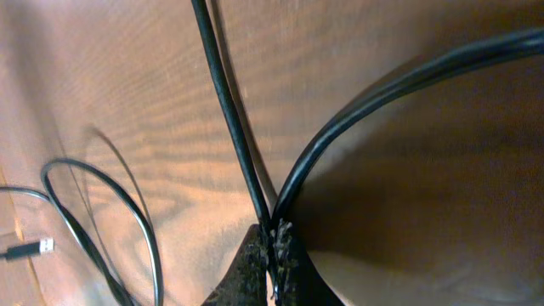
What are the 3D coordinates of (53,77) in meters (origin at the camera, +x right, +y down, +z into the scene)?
(-0.170, -0.058, 0.215)

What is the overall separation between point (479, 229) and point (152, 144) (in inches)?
5.23

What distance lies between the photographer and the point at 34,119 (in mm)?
285

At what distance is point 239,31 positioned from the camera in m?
0.087

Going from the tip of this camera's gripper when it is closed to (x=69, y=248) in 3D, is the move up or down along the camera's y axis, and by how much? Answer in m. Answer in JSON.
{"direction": "down", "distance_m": 0.078}

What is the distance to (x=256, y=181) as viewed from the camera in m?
0.093

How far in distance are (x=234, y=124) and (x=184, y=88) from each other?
1.27 inches

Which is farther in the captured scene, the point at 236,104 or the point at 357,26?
the point at 236,104

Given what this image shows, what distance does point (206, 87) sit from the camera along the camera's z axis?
0.339 feet

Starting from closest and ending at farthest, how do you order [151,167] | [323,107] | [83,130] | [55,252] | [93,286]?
[323,107] → [151,167] → [83,130] → [93,286] → [55,252]

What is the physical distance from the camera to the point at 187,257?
0.142 metres

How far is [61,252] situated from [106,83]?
1.017 feet

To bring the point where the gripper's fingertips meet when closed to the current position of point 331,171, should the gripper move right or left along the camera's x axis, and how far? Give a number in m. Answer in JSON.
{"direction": "right", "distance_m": 0.018}

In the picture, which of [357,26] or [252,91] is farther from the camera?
[252,91]

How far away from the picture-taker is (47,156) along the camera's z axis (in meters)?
0.288

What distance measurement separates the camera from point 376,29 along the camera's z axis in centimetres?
6.2

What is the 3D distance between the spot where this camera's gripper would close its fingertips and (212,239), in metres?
0.039

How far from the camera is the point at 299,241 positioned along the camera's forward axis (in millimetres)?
82

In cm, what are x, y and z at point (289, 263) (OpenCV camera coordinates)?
(0.5, 2.9, 7.3)

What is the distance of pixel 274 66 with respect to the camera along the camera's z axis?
0.267 ft

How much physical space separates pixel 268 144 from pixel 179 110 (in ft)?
0.161

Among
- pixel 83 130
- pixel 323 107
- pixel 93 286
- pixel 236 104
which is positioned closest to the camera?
pixel 323 107

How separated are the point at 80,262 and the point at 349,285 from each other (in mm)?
324

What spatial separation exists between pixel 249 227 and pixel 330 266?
0.034 m

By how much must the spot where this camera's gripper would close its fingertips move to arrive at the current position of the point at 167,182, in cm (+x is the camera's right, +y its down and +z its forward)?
(-5.1, -2.0, 4.3)

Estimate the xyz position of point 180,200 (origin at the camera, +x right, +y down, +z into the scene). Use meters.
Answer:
(-0.043, 0.023, 0.134)
